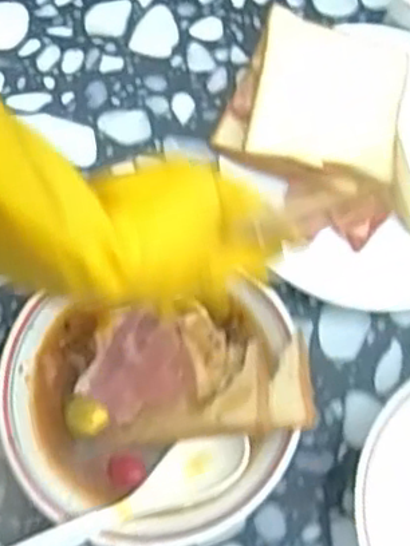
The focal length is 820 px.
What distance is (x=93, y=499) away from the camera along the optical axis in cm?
52.5

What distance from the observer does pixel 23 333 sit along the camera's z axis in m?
0.543

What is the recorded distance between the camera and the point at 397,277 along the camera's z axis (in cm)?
60.3

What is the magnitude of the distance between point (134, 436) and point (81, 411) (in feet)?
0.124

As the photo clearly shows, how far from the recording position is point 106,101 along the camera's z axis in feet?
2.134

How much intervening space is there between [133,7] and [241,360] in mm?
322

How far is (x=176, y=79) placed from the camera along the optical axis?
655 millimetres

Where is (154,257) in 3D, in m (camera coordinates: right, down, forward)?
(-0.023, -0.008, 0.377)

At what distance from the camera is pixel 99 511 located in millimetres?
515

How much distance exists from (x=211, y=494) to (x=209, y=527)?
20 millimetres

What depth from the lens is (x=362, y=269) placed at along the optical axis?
1.980 feet

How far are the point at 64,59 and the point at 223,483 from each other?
1.172 ft

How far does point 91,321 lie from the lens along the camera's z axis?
0.555 m

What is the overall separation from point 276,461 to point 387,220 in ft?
0.667

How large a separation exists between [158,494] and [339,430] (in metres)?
0.143

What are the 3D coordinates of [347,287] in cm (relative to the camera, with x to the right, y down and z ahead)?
(10.5, 1.0, 59.8)

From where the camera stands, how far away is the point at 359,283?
60.0cm

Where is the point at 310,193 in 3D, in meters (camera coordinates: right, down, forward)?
(0.076, -0.058, 0.586)
